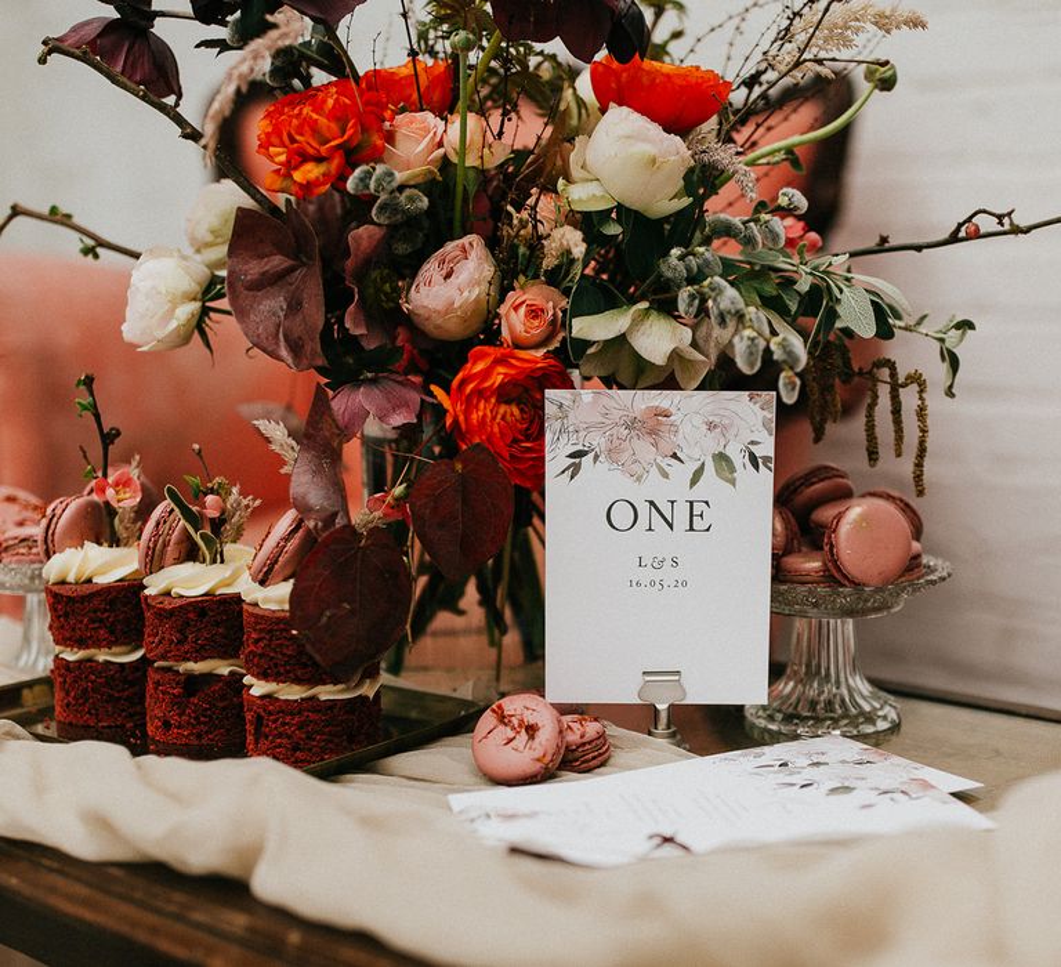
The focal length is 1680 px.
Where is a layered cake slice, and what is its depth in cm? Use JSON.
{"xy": [191, 636], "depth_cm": 78.0}
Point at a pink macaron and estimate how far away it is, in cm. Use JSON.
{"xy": [518, 741], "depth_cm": 74.3}
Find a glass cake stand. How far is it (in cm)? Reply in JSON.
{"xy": [833, 662], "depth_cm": 87.5}
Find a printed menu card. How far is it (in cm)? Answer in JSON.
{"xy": [723, 803], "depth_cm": 69.7}
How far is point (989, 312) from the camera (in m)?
0.963
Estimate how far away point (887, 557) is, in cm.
81.4
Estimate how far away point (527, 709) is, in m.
0.753
